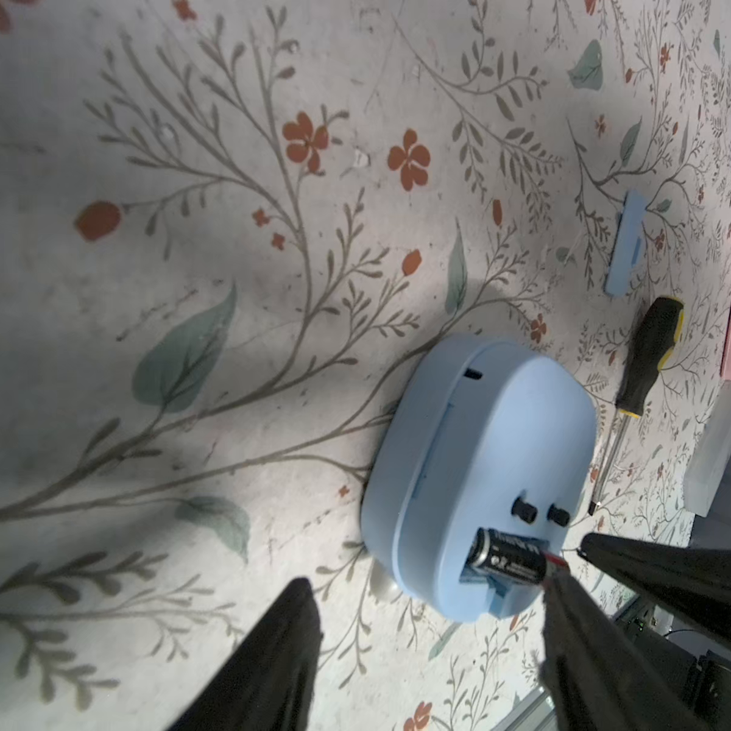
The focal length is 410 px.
Who is nearer to the camera, the blue cover near [490, 440] or the screwdriver near [656, 336]? Reply in plain English. That would be the blue cover.
What's the depth of the dark battery near [502, 554] in this frame in inches? Reply in plain English. About 5.3 in.
Could you tell me the width of the blue cover near [490, 440] in inches? Reply in plain English. Looks like 2.6 in.
